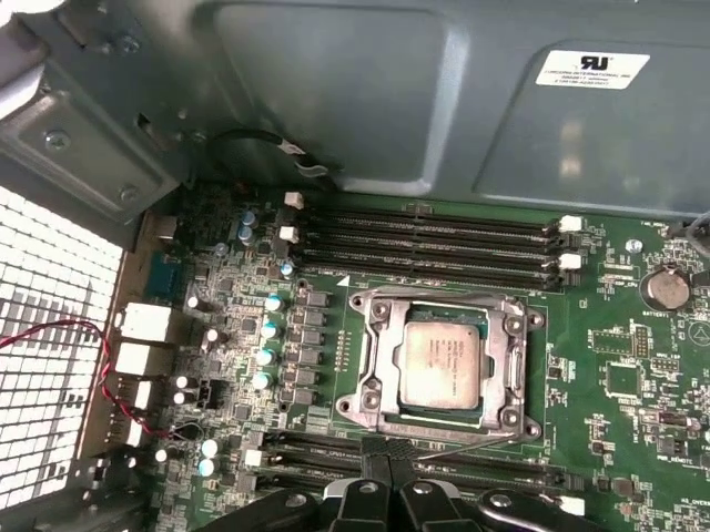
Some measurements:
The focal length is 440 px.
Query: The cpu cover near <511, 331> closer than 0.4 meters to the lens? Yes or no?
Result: Yes
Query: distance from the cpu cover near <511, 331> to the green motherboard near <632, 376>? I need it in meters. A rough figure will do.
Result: About 0.07 meters
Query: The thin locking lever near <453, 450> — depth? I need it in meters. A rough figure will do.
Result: About 0.22 meters
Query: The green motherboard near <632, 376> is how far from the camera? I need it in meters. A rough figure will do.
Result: About 0.22 meters
